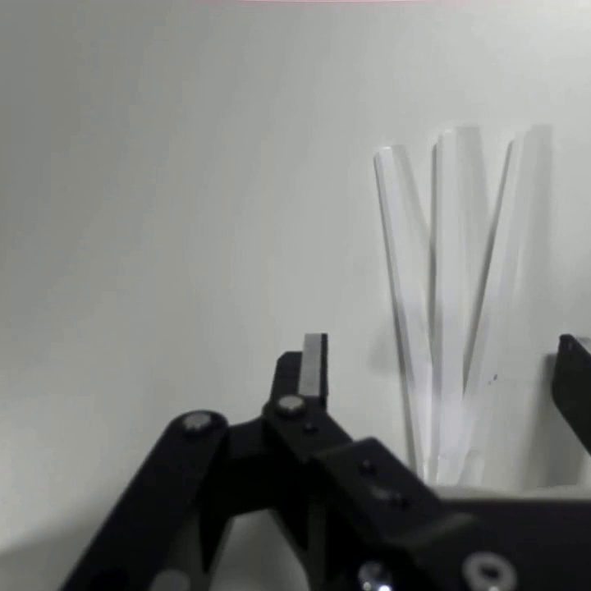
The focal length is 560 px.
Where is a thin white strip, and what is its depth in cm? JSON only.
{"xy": [400, 202], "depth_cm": 17.7}
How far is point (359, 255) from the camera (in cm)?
17.9
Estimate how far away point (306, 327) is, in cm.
18.1
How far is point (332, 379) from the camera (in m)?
0.179
